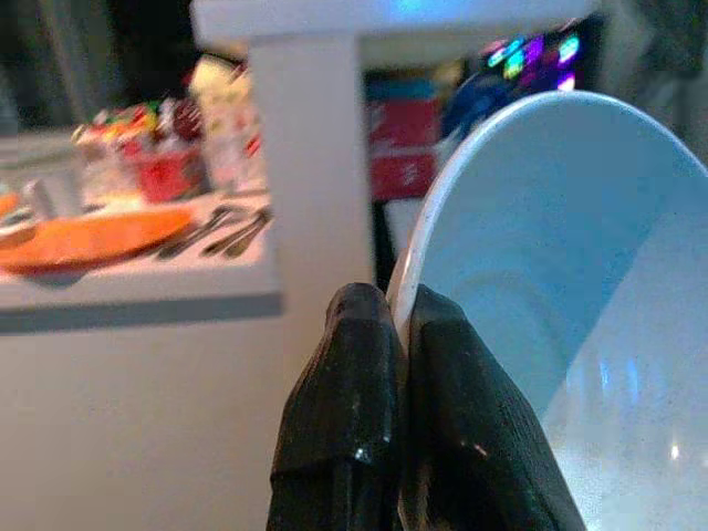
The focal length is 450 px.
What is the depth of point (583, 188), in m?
0.141
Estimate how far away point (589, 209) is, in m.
0.146
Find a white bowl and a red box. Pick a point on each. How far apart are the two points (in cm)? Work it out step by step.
White bowl: at (561, 226), depth ≈ 14.8 cm
Red box: at (399, 122), depth ≈ 96.4 cm
Difference in the image plane ≈ 29.4 cm
Depth difference = 96.4 - 14.8 = 81.6 cm
Distance = √(difference in the image plane² + depth difference²) = √(29.4² + 81.6²) = 86.7 cm
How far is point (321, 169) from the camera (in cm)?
41.7
